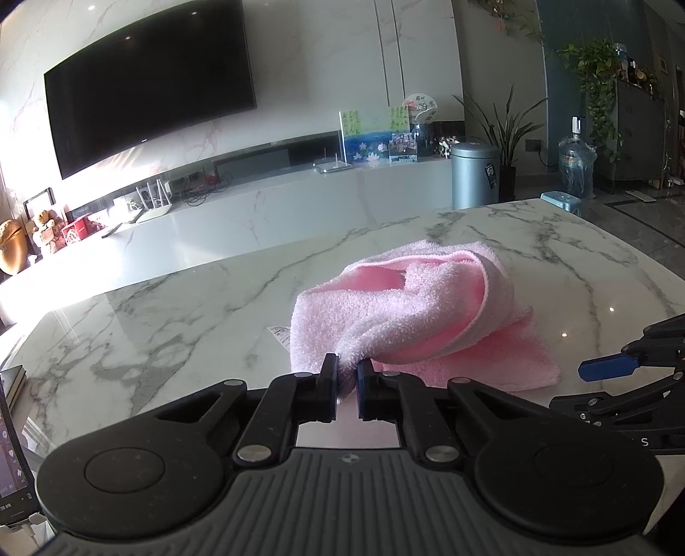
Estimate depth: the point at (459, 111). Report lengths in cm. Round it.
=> I'd say 167 cm.
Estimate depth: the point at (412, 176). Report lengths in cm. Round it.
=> I'd say 155 cm.
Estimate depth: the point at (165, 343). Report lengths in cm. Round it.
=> I'd say 36 cm.
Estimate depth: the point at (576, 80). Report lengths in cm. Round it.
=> I'd say 161 cm.
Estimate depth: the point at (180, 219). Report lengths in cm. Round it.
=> I'd say 137 cm.
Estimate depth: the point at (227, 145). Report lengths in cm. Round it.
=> I'd say 149 cm.
